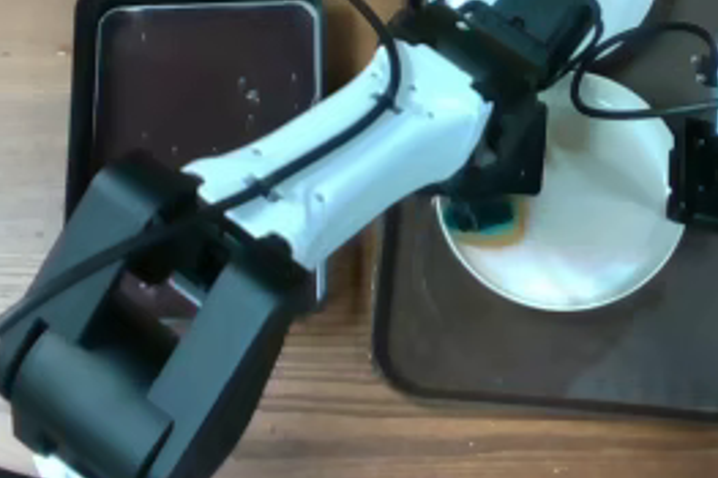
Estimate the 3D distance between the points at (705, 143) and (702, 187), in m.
0.03
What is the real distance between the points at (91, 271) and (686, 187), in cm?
44.2
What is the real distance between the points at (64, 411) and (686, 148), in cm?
46.4
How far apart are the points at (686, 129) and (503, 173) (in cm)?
12.5
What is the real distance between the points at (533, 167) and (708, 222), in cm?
12.2
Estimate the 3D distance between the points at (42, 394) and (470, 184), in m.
0.37
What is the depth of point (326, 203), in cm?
51.7
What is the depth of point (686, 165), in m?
0.82
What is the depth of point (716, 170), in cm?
82.0
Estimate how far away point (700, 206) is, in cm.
81.1
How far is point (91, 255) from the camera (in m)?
0.48
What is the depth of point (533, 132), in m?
0.82
